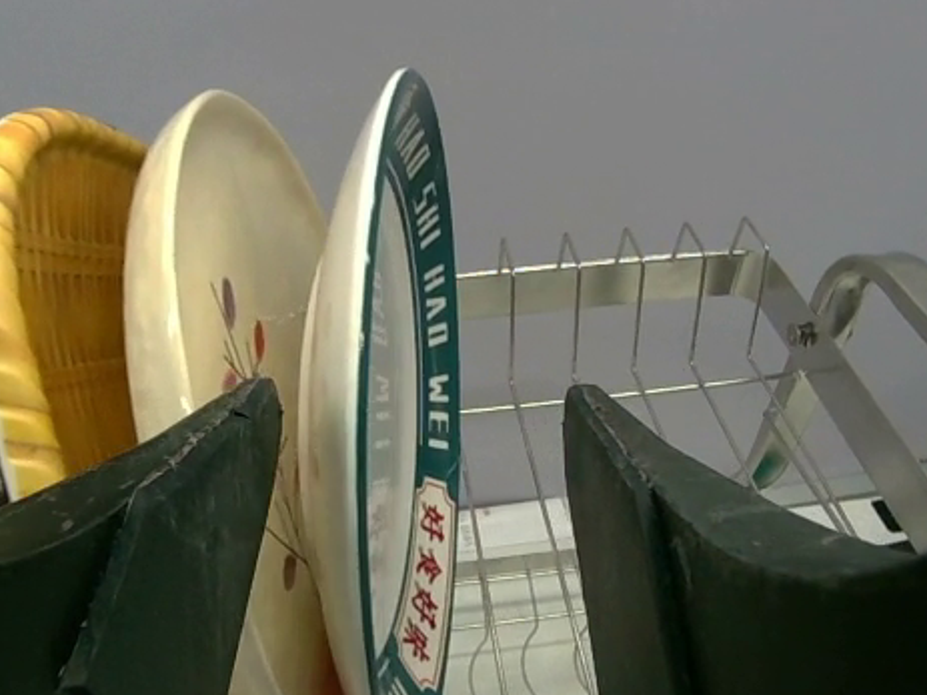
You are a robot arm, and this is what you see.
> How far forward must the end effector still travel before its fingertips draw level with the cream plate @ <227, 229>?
About 0.068 meters, forward only.
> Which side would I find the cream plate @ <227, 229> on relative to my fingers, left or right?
It's left for the cream plate @ <227, 229>.
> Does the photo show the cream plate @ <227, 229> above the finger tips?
Yes.
